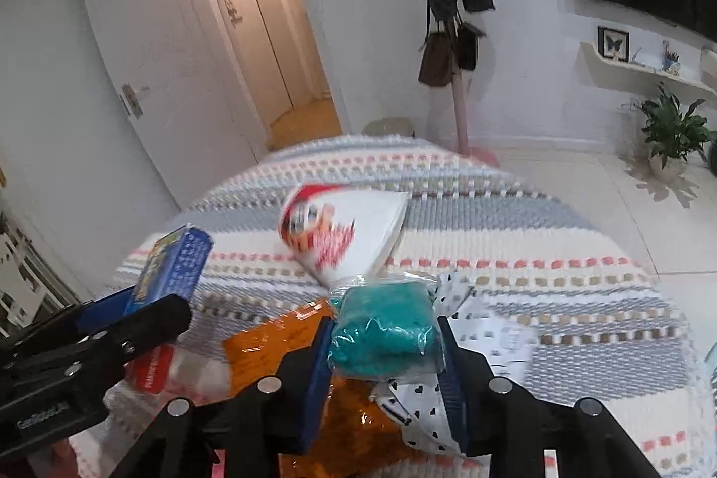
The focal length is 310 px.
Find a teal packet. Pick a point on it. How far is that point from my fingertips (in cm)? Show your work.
Where the fingertips would meet: pixel (388, 338), depth ≈ 12.9 cm
Teal packet: pixel (384, 343), depth ≈ 10.0 cm
Ahead = object depth - fingertip depth = 10.0 - 12.9 = -2.9 cm
Right of the fingertips ≈ -0.2 cm
Down from the fingertips ≈ -0.6 cm
Straight-line distance = √(ahead² + right² + down²) = √((-2.9)² + (-0.2)² + (-0.6)²) = 3.0 cm
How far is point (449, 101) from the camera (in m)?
1.50
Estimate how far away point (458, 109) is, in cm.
132.8
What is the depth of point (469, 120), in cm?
157.4
